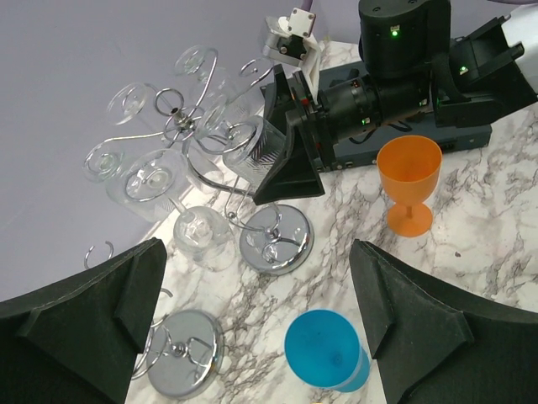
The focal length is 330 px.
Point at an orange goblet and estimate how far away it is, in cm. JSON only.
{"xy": [409, 160], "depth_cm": 49.4}
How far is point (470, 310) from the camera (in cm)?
7.2
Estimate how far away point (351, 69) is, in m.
0.757
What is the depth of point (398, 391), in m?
0.098
